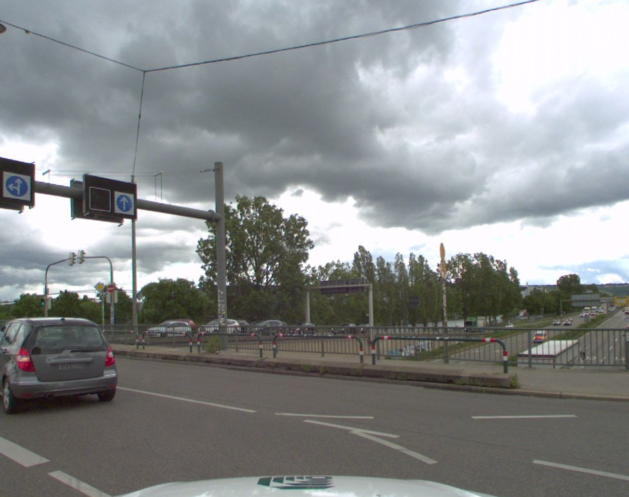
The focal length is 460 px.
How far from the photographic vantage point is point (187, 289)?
169 feet

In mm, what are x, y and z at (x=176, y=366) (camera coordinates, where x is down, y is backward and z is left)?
(3757, -14157, 4518)

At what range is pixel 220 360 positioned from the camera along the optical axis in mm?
13770

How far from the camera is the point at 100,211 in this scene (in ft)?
48.6

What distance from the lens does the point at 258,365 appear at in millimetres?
12808

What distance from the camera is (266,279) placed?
6248cm

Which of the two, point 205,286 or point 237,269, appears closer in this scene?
point 237,269

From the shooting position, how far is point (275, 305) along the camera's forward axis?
6016 cm

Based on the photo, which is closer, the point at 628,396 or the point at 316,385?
the point at 628,396

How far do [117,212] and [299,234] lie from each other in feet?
174

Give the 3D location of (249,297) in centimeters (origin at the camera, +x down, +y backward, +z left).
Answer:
(720, -6614, 979)

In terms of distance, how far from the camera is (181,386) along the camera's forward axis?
31.8ft

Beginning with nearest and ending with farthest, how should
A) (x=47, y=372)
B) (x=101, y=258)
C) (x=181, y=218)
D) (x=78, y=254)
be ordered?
(x=47, y=372) < (x=181, y=218) < (x=101, y=258) < (x=78, y=254)

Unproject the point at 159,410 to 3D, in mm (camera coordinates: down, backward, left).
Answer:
(2676, -7249, 2632)

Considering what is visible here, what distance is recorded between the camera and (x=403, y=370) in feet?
33.2

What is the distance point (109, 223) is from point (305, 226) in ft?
181

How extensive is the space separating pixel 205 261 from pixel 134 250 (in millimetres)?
30266

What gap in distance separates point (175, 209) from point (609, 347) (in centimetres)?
1442

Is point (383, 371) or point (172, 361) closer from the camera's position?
point (383, 371)

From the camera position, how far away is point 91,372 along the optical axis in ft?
23.6

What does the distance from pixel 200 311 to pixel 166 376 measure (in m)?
44.8

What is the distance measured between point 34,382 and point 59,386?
1.15 ft

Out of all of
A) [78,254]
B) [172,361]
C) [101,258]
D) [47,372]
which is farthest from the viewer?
[78,254]
